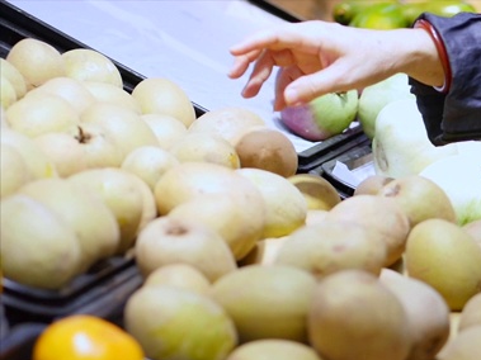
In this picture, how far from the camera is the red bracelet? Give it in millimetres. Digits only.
1175
